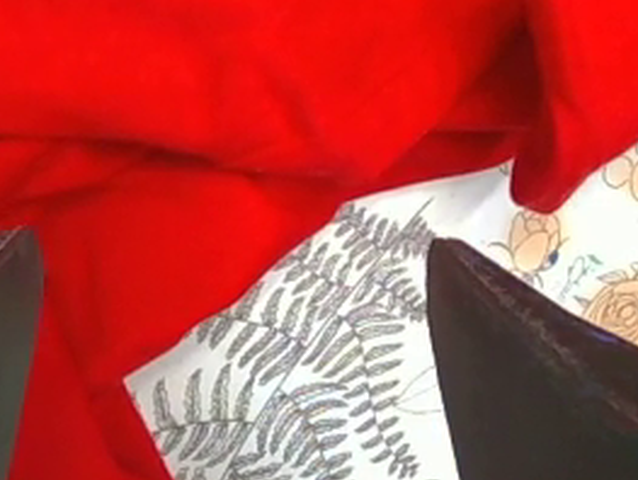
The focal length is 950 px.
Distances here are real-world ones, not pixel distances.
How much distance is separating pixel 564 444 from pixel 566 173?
0.13 m

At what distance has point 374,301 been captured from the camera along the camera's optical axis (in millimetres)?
263

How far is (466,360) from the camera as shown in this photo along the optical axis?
0.419 feet

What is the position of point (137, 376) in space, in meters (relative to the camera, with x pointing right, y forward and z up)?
(-0.047, 0.247, -0.035)

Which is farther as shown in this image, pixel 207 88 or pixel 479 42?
pixel 479 42

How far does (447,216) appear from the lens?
265 millimetres

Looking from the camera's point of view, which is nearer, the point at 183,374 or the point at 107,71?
the point at 107,71

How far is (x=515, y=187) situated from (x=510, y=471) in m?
0.13

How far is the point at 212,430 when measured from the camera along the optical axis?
10.09 inches

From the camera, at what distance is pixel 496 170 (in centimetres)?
26.7

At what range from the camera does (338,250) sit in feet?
0.84

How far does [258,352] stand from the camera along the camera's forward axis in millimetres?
256

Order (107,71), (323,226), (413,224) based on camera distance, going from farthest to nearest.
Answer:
1. (413,224)
2. (323,226)
3. (107,71)

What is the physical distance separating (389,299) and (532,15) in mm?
92

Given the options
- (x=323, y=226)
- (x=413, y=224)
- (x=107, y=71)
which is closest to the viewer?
(x=107, y=71)

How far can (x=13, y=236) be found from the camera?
0.456 feet

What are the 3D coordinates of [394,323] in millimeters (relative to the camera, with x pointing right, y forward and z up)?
(20, 267, -22)

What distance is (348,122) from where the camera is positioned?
0.682 feet

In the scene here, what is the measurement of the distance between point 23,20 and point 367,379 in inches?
5.37

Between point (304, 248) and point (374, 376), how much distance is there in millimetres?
42

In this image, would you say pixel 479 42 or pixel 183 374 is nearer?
pixel 479 42

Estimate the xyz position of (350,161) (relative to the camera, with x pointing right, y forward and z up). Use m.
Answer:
(0.007, 0.211, 0.018)

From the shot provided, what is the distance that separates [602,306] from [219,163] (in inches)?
5.27
